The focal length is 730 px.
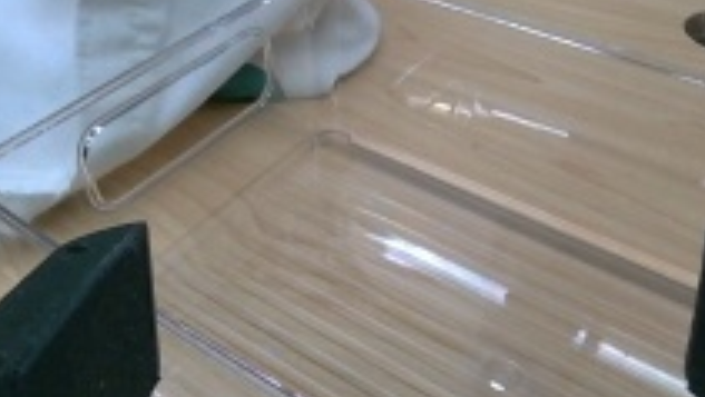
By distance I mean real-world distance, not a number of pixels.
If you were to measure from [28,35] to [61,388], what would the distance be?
0.920ft

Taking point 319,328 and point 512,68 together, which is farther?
point 512,68

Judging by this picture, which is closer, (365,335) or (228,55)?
(365,335)

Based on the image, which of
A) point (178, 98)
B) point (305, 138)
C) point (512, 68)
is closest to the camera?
point (178, 98)

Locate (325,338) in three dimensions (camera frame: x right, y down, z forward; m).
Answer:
(-0.009, 0.047, 0.241)

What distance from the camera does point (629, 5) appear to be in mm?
416

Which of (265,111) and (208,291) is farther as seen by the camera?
(265,111)

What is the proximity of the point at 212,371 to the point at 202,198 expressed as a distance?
0.280 ft

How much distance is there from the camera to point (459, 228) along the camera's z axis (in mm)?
281

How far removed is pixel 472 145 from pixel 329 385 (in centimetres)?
13.7

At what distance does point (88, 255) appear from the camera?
8.9 centimetres

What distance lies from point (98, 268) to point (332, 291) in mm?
176

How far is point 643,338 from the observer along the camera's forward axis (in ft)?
0.785

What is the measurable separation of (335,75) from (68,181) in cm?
13.5

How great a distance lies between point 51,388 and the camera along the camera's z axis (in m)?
0.071

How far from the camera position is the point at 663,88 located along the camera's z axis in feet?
1.154

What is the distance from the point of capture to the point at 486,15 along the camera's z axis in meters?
0.408

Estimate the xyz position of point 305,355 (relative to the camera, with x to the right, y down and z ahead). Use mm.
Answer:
(-15, 51, 236)

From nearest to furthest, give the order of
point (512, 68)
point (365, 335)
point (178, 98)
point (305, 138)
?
1. point (365, 335)
2. point (178, 98)
3. point (305, 138)
4. point (512, 68)

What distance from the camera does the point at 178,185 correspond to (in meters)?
0.301

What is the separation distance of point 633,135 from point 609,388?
13.9 centimetres

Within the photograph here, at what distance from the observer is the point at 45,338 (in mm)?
71

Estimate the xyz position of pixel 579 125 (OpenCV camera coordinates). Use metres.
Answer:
(0.103, -0.033, 0.330)
